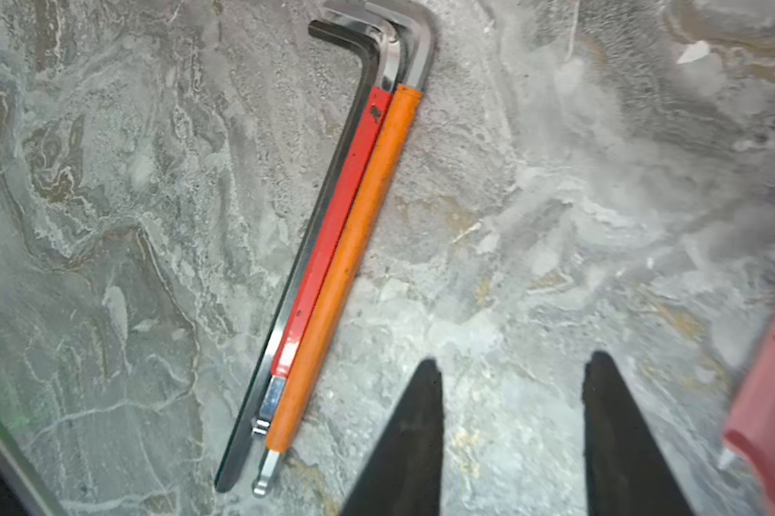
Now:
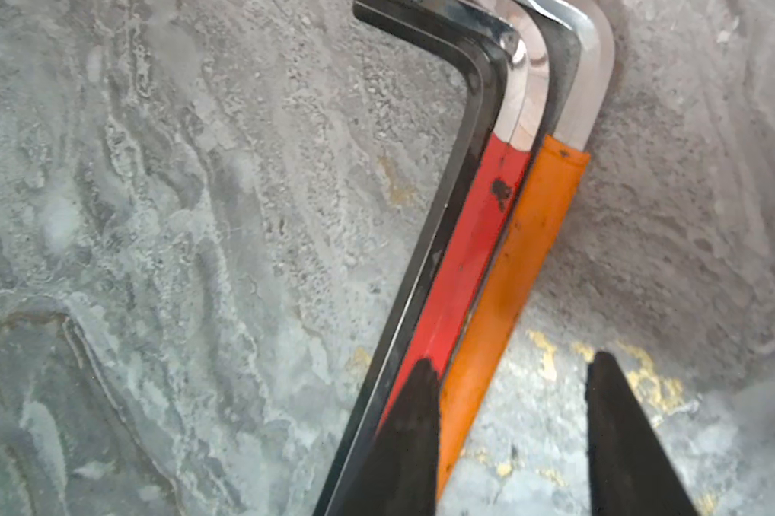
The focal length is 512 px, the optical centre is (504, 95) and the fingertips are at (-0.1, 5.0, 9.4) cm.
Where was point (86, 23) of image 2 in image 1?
[168, 54]
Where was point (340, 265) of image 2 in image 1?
[297, 174]
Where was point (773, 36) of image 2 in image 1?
[508, 28]
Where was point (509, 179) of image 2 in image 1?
[380, 106]
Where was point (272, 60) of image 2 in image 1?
[267, 64]
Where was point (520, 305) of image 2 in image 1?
[389, 176]
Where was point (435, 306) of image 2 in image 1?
[343, 182]
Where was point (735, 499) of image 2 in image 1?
[499, 277]
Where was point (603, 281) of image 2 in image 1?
[432, 163]
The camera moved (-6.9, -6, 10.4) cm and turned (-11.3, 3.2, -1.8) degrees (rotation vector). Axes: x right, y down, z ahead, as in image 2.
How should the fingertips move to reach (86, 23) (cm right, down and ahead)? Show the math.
Match in image 1: (168, 54)
Lens distortion: small
Corrected for the turn = (168, 54) rotated by (11.3, -3.2, 1.8) degrees = (114, -67)
Shift in y = -67 - 23 = -90 px
Pixels from centre = -67 - 95 = -162 px
Depth = (focal length × move down - pixels from centre × move ahead) / shift = (512 × (-6) - (-162) × 10.4) / (-90) = (-3072 - (-1684.8)) / (-90) = -1387.2 / (-90) = 15.4 cm
Right of the camera ≈ -12.6 cm
Down from the camera ≈ -2.0 cm
From the fingertips = (right, down, depth) - fingertips = (-12.6, -2.0, 15.4) - (-0.1, 5.0, 9.4) = (-12.5, -7.0, 6.0) cm
Between the fingers? no
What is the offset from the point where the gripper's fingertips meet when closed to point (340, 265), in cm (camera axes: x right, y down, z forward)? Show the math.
Match in image 1: (297, 174)
Lens distortion: small
Corrected for the turn = (297, 174) rotated by (11.3, -3.2, 1.8) degrees = (264, 66)
Shift in y = 66 - 265 = -199 px
Pixels from centre = 66 - 95 = -29 px
Depth = (focal length × move down - pixels from centre × move ahead) / shift = (512 × (-6) - (-29) × 10.4) / (-199) = (-3072 - (-301.6)) / (-199) = -2770.4 / (-199) = 13.9 cm
Right of the camera ≈ -4.4 cm
Down from the camera ≈ 4.4 cm
From the fingertips = (right, down, depth) - fingertips = (-4.4, 4.4, 13.9) - (-0.1, 5.0, 9.4) = (-4.3, -0.6, 4.5) cm
Between the fingers? no
